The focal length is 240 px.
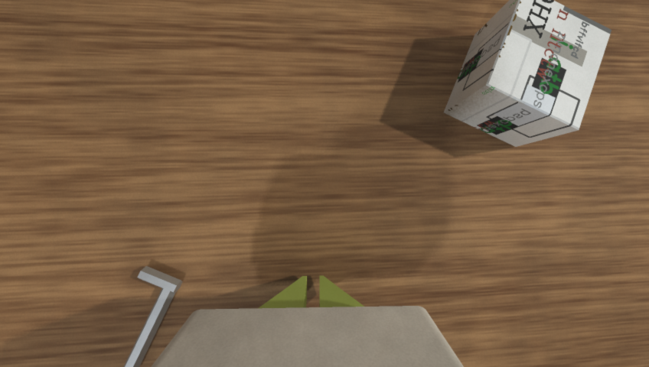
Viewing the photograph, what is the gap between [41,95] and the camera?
0.164 meters

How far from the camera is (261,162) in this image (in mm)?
173

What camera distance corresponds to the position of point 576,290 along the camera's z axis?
0.185 m

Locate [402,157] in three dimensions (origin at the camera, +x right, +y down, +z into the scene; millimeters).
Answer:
(59, -20, 182)

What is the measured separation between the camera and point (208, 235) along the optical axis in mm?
166

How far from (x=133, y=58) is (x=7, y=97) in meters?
0.084

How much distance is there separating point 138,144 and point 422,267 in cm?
21.8

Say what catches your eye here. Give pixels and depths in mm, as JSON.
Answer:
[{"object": "box", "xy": [529, 72], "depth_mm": 145}, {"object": "hex key", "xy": [155, 313], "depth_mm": 152}]

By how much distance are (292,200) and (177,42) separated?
0.141m

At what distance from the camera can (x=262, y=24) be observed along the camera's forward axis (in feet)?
0.594

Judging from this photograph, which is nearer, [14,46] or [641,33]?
[14,46]

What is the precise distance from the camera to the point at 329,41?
0.605 feet

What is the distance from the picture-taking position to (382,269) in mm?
174

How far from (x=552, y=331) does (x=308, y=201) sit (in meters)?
0.206

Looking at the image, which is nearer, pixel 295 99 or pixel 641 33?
pixel 295 99

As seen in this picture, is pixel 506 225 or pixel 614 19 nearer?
pixel 506 225

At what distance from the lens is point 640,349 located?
0.185 metres

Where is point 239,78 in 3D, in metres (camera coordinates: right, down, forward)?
(-0.062, -0.077, 0.176)
